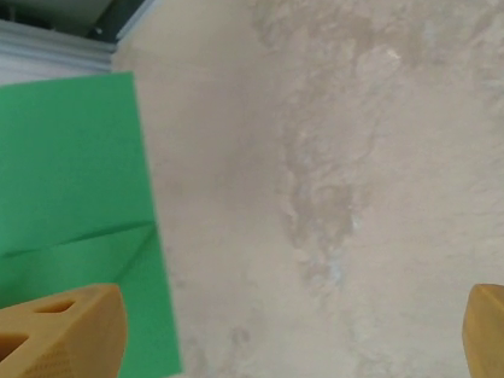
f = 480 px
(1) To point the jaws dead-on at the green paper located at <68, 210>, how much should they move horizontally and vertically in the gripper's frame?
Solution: 13.5 centimetres to the left; 9.4 centimetres down
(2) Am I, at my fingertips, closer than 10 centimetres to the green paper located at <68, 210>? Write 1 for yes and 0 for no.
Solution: 0
